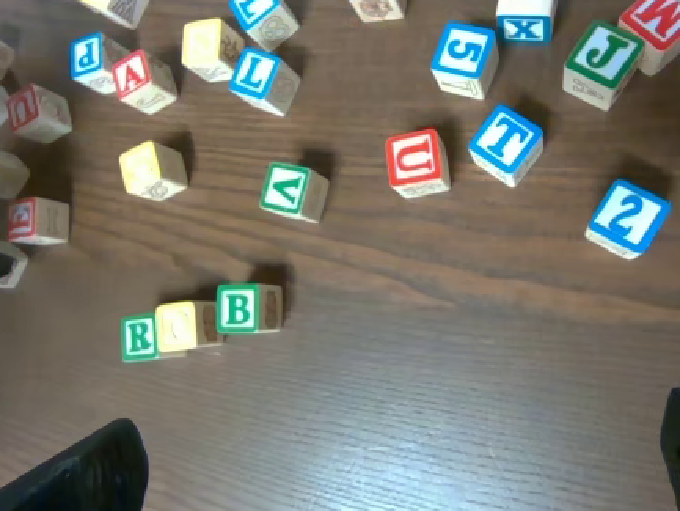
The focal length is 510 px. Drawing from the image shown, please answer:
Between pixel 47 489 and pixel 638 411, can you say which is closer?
pixel 47 489

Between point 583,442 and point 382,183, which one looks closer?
point 583,442

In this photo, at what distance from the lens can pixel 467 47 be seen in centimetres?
28.3

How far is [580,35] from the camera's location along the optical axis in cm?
28.8

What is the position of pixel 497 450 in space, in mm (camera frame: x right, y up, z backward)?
(90, -111, -281)

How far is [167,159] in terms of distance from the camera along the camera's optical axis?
370 millimetres

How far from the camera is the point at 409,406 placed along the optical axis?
30.4 centimetres

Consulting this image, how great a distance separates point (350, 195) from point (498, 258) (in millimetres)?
103

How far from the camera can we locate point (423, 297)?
30.8cm

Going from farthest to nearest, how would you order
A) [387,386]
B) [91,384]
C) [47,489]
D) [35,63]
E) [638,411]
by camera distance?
[35,63] → [91,384] → [387,386] → [638,411] → [47,489]

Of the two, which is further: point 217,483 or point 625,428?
point 217,483

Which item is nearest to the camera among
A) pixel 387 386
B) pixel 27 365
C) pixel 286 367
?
pixel 387 386

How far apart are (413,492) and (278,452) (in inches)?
3.62

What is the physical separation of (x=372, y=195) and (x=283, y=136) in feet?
0.264

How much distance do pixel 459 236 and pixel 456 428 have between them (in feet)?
0.371

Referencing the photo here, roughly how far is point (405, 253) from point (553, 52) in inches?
5.87

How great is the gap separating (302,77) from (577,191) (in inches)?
7.81

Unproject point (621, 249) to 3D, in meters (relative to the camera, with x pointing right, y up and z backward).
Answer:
(0.143, 0.003, -0.246)

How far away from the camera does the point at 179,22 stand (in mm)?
405

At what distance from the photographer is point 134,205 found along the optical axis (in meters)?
0.402

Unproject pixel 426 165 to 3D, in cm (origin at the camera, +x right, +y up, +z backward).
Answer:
(4.9, 5.0, -28.4)

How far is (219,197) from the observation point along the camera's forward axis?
373 millimetres

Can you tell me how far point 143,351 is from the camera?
1.145 feet
